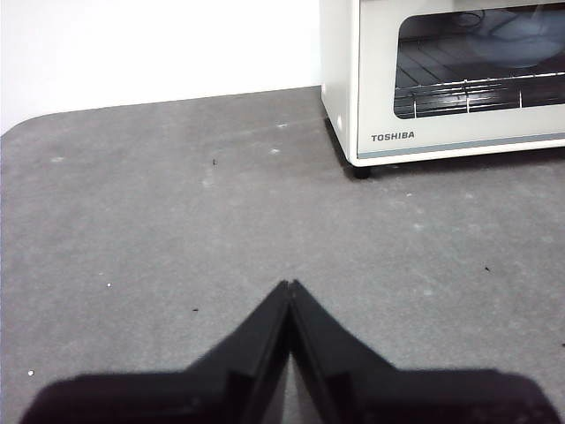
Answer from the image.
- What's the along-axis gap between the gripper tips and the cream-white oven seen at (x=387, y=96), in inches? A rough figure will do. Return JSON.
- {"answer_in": 10}
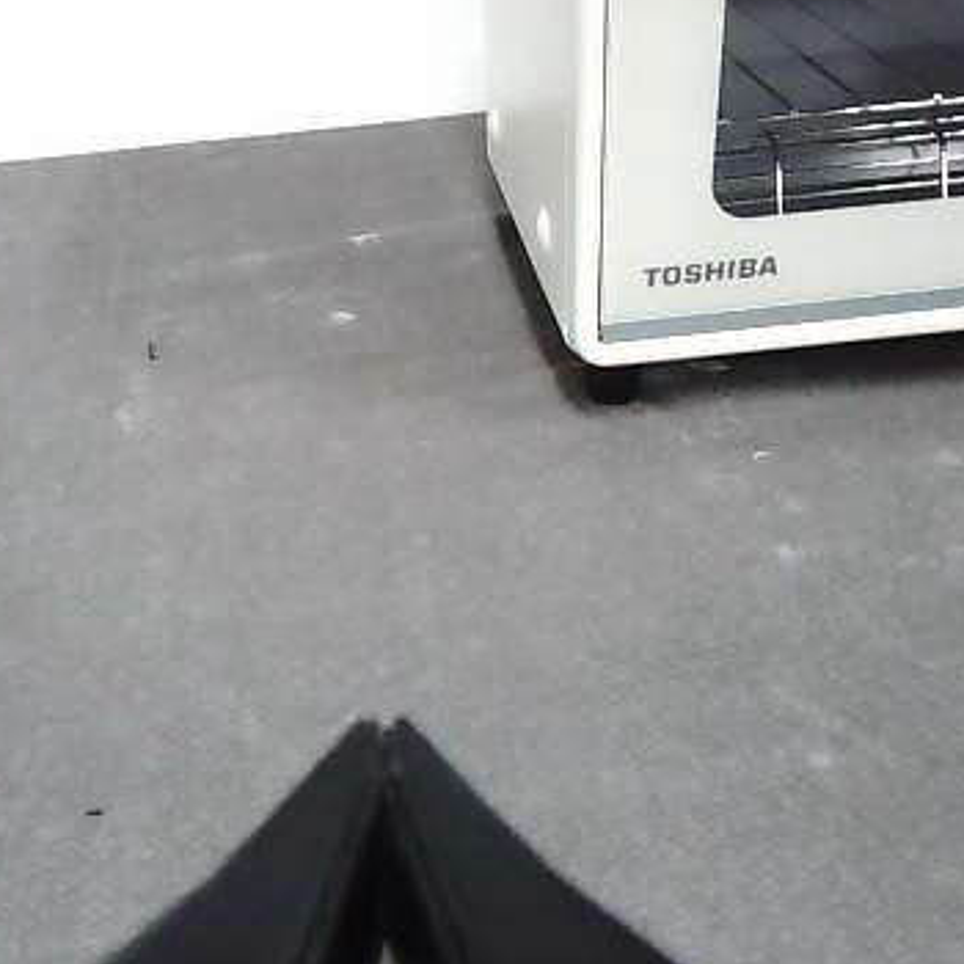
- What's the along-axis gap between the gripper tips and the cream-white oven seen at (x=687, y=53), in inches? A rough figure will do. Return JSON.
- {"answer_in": 10}
